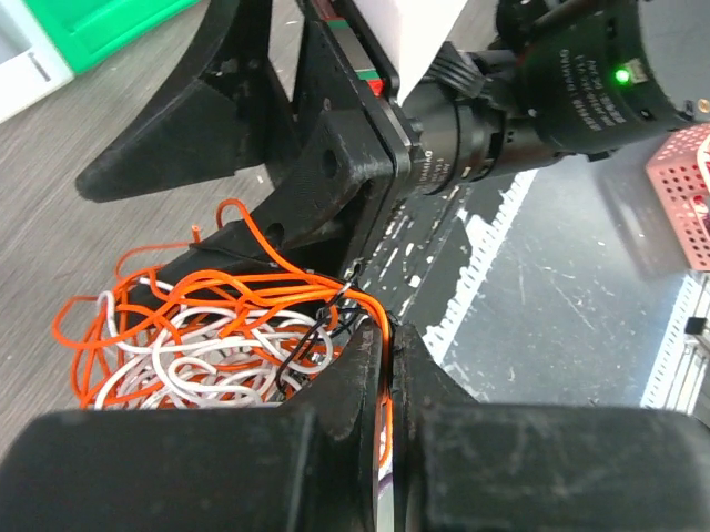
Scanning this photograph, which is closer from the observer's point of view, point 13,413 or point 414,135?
point 414,135

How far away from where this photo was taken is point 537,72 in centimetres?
16.5

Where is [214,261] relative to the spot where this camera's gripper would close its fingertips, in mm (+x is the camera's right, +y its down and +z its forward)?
(-55, -20, 12)

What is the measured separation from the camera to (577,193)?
0.602 metres

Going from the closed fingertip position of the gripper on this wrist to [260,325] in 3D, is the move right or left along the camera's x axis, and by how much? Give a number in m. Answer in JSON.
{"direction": "left", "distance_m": 0.038}

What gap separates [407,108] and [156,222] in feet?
0.938

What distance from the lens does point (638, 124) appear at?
14.6cm

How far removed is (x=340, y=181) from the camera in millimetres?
128

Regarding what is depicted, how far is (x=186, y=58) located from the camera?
186 millimetres

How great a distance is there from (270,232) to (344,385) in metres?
0.076

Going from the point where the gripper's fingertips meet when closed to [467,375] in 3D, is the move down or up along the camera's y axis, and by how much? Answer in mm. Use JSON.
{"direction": "down", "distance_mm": 101}

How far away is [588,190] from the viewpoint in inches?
24.04

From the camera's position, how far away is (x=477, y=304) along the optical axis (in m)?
0.524

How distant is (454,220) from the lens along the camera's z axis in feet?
1.690

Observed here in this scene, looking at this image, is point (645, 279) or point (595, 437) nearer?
point (595, 437)

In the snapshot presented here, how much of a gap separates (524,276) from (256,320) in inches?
18.32

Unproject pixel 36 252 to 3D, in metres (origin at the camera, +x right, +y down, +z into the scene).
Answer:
(-0.228, -0.010, 0.359)

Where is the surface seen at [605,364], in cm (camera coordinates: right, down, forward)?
(33.4, 13.1, 61.3)

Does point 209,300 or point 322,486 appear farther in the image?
point 209,300

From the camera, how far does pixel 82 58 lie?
0.342m

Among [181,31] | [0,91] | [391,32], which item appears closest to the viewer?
[391,32]

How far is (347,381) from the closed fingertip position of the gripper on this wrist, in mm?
58

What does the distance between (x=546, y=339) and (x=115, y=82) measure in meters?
0.512

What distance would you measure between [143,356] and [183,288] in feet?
0.083

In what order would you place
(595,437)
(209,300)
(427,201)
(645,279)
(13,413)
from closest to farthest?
1. (595,437)
2. (209,300)
3. (13,413)
4. (427,201)
5. (645,279)

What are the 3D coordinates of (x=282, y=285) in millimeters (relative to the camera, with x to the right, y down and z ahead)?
(-24, 7, 167)
